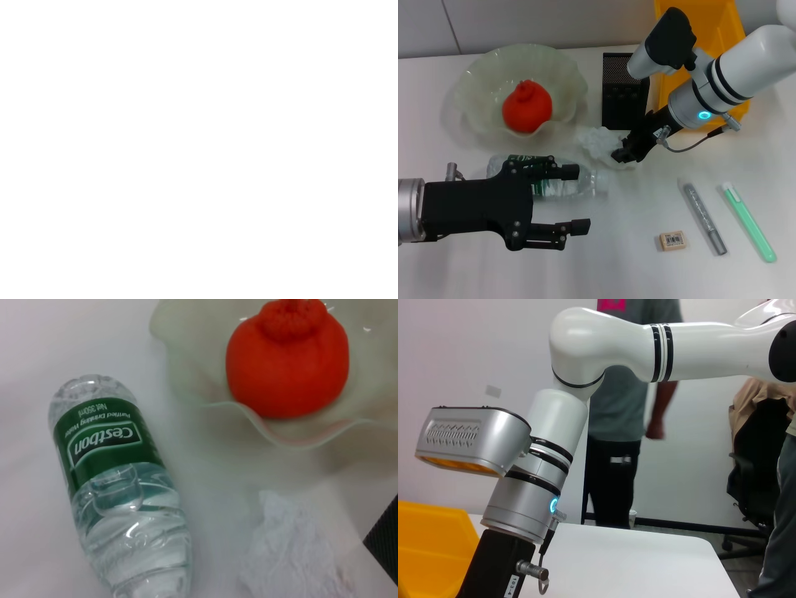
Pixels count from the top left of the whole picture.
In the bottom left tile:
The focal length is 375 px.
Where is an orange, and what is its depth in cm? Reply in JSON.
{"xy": [287, 358], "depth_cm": 24.8}
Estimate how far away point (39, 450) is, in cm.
29.3
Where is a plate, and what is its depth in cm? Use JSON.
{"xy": [205, 380], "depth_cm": 28.9}
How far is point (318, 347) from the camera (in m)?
0.246
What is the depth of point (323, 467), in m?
0.259
